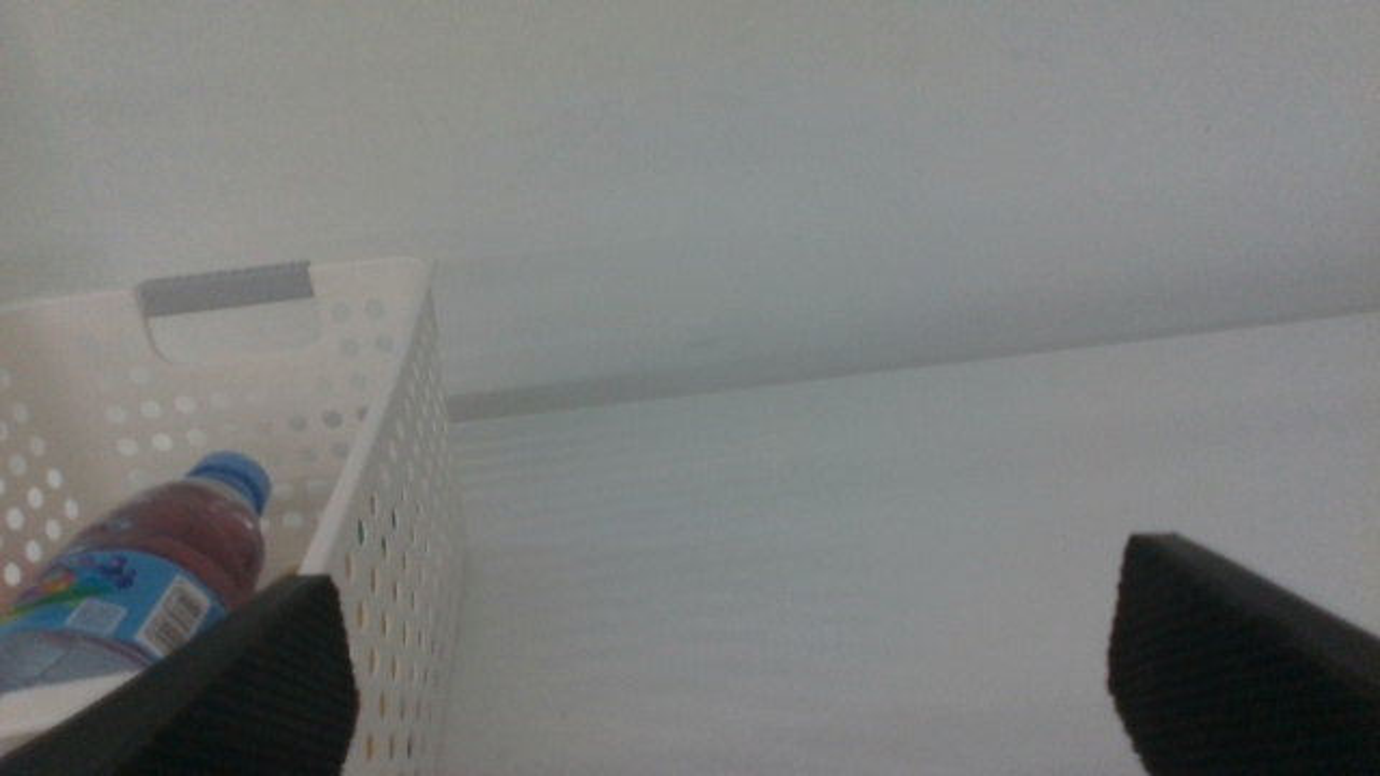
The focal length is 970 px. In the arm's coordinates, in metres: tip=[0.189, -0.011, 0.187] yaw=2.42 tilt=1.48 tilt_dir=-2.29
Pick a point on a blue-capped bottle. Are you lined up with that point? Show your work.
Blue-capped bottle: pixel (132, 580)
Going straight down, the gripper lands: below the picture
Offset right in the picture ≈ -0.176 m
Offset up in the picture ≈ 0.145 m
Picture right, in the arm's axes = (cos(yaw), sin(yaw)) = (cos(2.42), sin(2.42)) = (-0.751, 0.661)
Picture up, in the arm's axes = (-sin(yaw), cos(yaw)) = (-0.661, -0.751)
Move = offset right × picture right + offset up × picture up = -0.176 × (-0.751, 0.661) + 0.145 × (-0.661, -0.751) = (0.036, -0.225) m
Goal = tip + move = (0.189, -0.011) + (0.036, -0.225) = (0.225, -0.236) m
Length of the move = √(0.036² + (-0.225)²) = 0.228 m
Lined up (within 0.02 m)? 0.228 ≥ 0.02, so no
